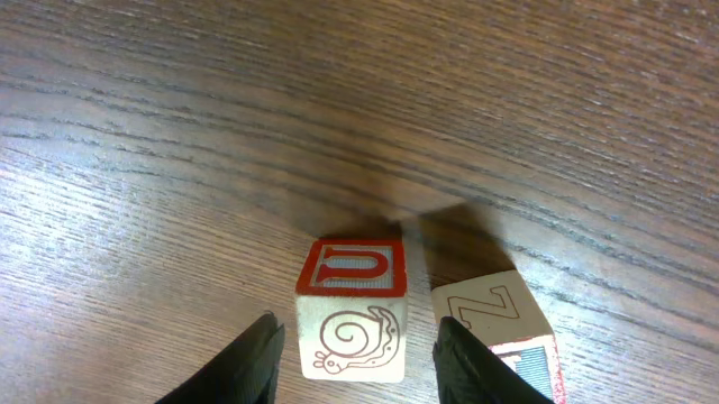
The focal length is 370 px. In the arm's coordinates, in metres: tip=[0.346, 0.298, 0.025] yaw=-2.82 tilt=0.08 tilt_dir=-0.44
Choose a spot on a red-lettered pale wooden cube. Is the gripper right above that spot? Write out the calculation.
Red-lettered pale wooden cube: pixel (351, 292)
Spot straight below the gripper: (355, 334)
Offset right in the image ≈ -0.002 m
Offset up in the image ≈ 0.011 m
Image right, in the arm's axes = (cos(yaw), sin(yaw)) = (cos(-2.82), sin(-2.82)) = (-0.949, -0.316)
Image up, in the arm's axes = (-sin(yaw), cos(yaw)) = (0.316, -0.949)
Move = offset right × image right + offset up × image up = -0.002 × (-0.949, -0.316) + 0.011 × (0.316, -0.949) = (0.005, -0.010) m
Goal = tip + move = (0.346, 0.298) + (0.005, -0.010) = (0.351, 0.288) m
Length of the move = √(0.005² + (-0.010)²) = 0.011 m
Lined up (within 0.02 m)? 0.011 < 0.02, so yes
